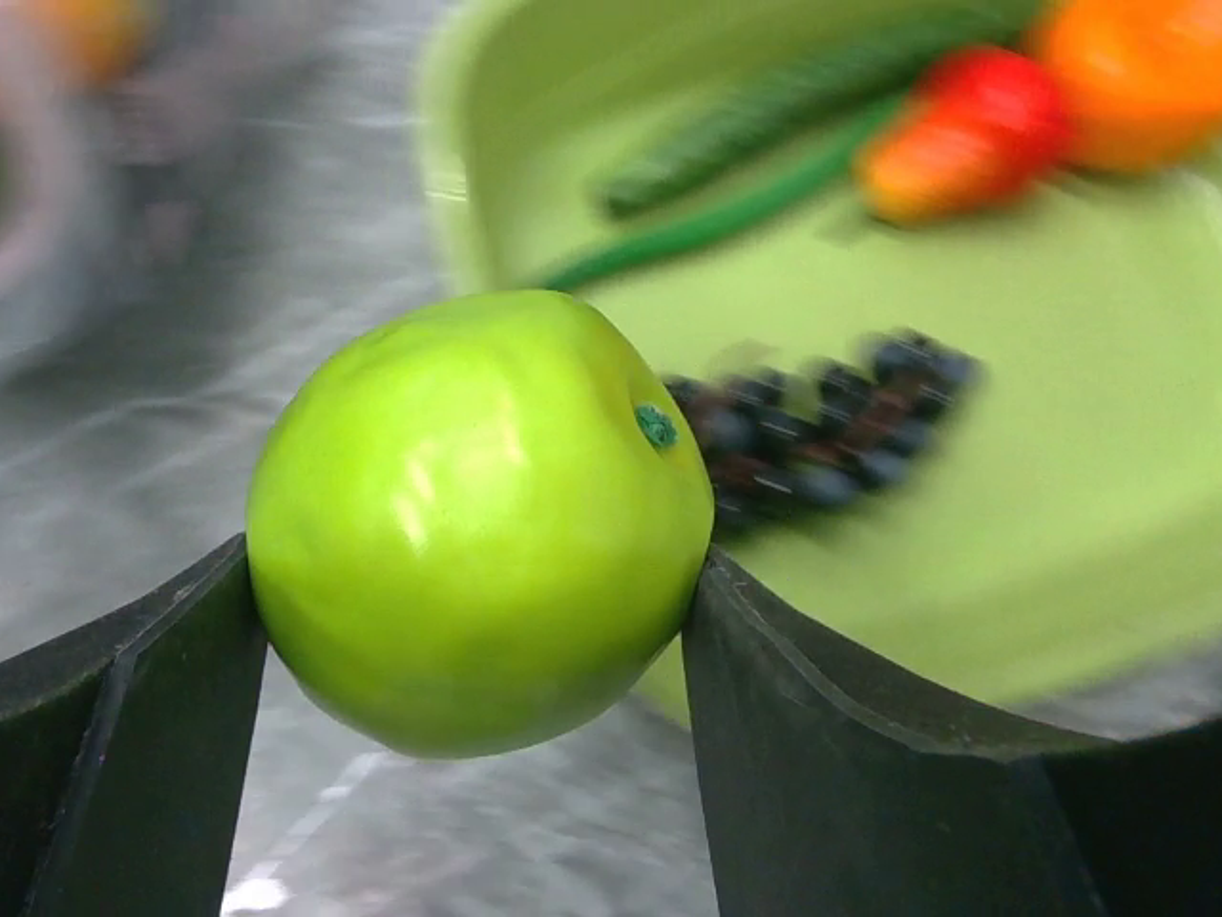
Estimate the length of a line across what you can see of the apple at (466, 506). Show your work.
Physical span ≈ 6.9 cm
Opposite edges: (378, 330), (576, 726)
Span in pixels = √((576 − 378)² + (726 − 330)²) = 443 px
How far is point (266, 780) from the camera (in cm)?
29.8
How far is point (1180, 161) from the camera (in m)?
0.358
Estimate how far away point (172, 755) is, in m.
0.101
